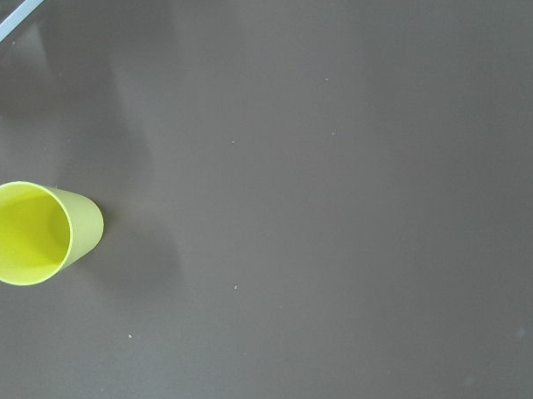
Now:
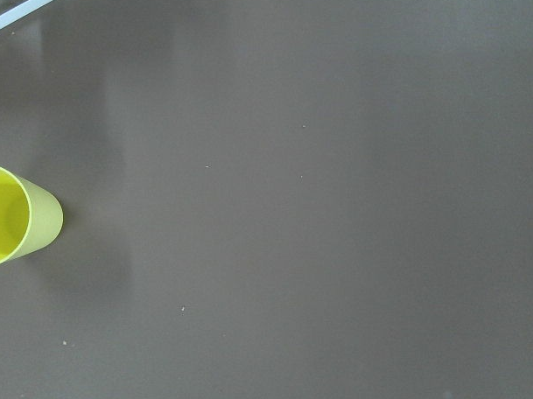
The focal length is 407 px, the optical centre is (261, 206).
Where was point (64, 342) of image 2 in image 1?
[129, 335]
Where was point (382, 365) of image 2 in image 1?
[446, 311]
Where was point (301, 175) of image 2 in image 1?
[331, 131]
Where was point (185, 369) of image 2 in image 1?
[249, 344]
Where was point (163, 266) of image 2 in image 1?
[208, 249]
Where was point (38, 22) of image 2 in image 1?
[35, 26]
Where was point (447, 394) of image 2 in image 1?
[520, 330]
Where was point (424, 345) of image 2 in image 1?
[488, 285]
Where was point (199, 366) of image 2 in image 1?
[262, 339]
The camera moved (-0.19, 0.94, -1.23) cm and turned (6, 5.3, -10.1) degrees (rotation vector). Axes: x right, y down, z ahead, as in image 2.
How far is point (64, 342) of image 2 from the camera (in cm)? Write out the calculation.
Match in image 1: (129, 335)
Lens distortion: small
Without the rotation = (129, 335) rotated by (-6, -5.3, 10.1) degrees = (54, 359)
Shift in y = 359 - 342 = 17 px
Pixels from centre = 359 - 206 = 153 px
Depth = (focal length × move down - pixels from centre × move ahead) / shift = (407 × 0.94 - 153 × (-1.23)) / 17 = (382.58 - (-188.19)) / 17 = 570.77 / 17 = 33.6 cm
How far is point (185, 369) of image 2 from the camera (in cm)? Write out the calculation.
Match in image 1: (249, 344)
Lens distortion: small
Without the rotation = (249, 344) rotated by (-6, -5.3, 10.1) degrees = (181, 387)
Shift in y = 387 - 369 = 18 px
Pixels from centre = 387 - 206 = 181 px
Depth = (focal length × move down - pixels from centre × move ahead) / shift = (407 × 0.94 - 181 × (-1.23)) / 18 = (382.58 - (-222.63)) / 18 = 605.21 / 18 = 33.6 cm
